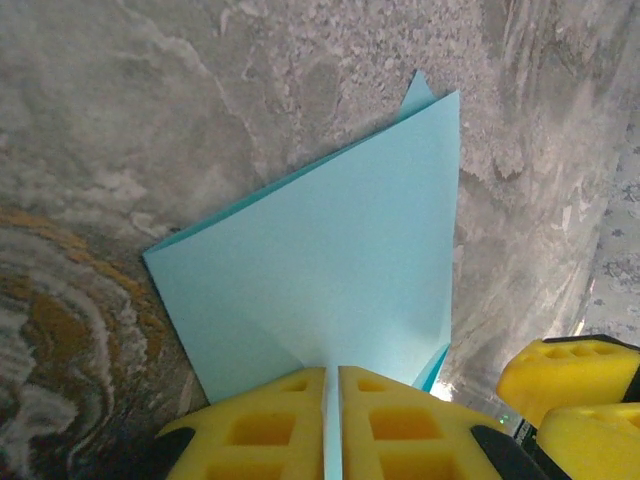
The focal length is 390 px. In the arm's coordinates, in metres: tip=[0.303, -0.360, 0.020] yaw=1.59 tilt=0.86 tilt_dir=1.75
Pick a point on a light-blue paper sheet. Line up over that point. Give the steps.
Light-blue paper sheet: pixel (323, 270)
Spot straight below the gripper: (316, 379)
Offset right in the image: about 0.002 m
Offset up in the image: about 0.029 m
Image right, in the arm's axes = (cos(yaw), sin(yaw)) = (cos(1.59), sin(1.59)) = (-0.019, 1.000)
Image up, in the arm's axes = (-sin(yaw), cos(yaw)) = (-1.000, -0.019)
Move = offset right * image right + offset up * image up = 0.002 * (-0.019, 1.000) + 0.029 * (-1.000, -0.019) = (-0.029, 0.001) m
Goal = tip + move = (0.303, -0.360) + (-0.029, 0.001) = (0.274, -0.359) m
Length of the move = sqrt((-0.029)^2 + 0.001^2) = 0.029 m
Lined up already (within 0.02 m)? 0.029 >= 0.02, so no
